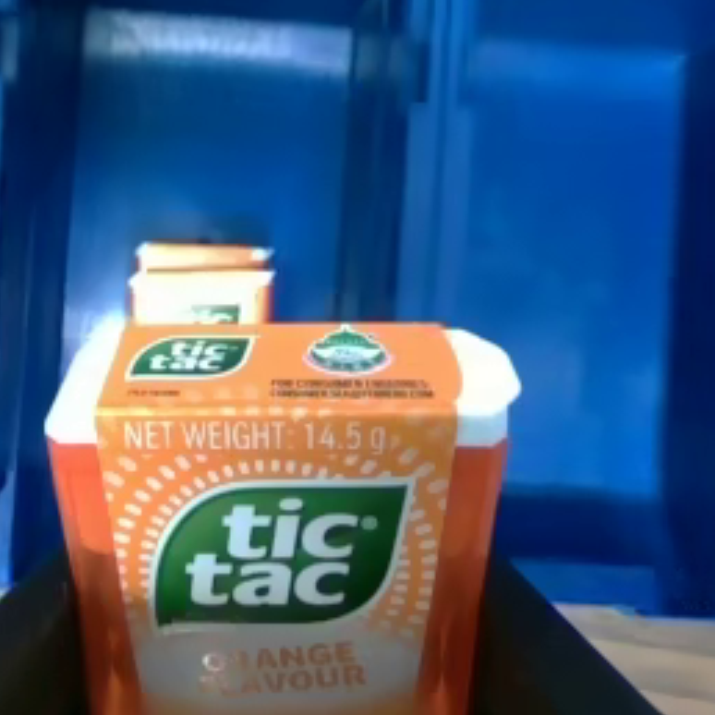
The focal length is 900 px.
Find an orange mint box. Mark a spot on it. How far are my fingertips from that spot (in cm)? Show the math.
Where the fingertips would meet: pixel (263, 595), depth ≈ 9.6 cm
Orange mint box: pixel (284, 450), depth ≈ 7.0 cm
Ahead = object depth − fingertip depth = 7.0 − 9.6 = -2.6 cm
Right of the fingertips ≈ 0.2 cm
Down from the fingertips ≈ -2.1 cm
Straight-line distance = √(ahead² + right² + down²) = √((-2.6)² + 0.2² + (-2.1)²) = 3.3 cm
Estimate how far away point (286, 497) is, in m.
0.071
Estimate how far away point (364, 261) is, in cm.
22.8
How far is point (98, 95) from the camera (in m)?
0.263
